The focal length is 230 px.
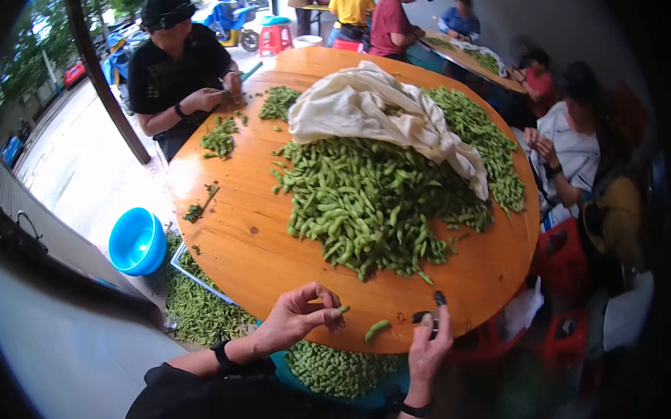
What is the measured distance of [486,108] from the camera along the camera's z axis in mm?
835

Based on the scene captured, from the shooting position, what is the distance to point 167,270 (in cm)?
100.9

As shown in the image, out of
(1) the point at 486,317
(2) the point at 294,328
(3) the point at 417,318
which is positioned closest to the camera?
(2) the point at 294,328

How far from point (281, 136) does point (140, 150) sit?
1788 millimetres

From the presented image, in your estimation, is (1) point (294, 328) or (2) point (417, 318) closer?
(1) point (294, 328)

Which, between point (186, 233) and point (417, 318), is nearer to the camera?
point (417, 318)

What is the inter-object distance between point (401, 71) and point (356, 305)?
1.20 metres

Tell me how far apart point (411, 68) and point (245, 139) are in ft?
3.26

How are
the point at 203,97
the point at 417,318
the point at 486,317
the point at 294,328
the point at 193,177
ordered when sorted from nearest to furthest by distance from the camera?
the point at 294,328
the point at 417,318
the point at 486,317
the point at 193,177
the point at 203,97

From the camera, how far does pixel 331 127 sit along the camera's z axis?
1.324 ft

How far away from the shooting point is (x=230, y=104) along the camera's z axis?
651 mm

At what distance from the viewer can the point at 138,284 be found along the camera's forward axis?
910 millimetres

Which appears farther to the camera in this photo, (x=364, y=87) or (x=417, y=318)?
(x=364, y=87)

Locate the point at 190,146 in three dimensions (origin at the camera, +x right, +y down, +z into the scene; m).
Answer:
(-0.414, -0.180, 0.543)

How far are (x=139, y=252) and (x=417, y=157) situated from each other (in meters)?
1.48

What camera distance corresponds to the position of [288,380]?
36.0 cm

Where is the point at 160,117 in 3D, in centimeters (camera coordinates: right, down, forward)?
(-59.1, -31.0, 55.9)

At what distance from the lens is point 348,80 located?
1.295ft

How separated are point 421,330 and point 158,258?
1.24 meters

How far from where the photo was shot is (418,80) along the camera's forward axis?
3.394ft

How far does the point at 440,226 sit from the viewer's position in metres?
0.48

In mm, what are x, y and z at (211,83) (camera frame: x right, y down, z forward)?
(-529, -549, 771)

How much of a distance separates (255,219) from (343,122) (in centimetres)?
26.1
